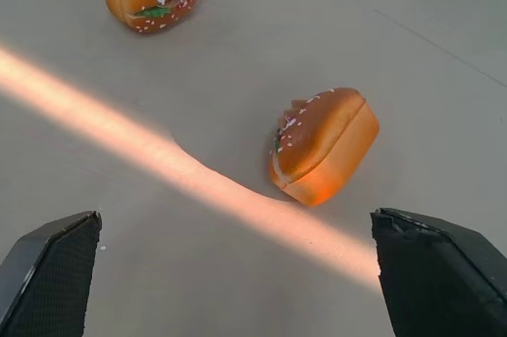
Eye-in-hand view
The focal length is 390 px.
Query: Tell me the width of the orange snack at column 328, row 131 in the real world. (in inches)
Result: 2.0 in
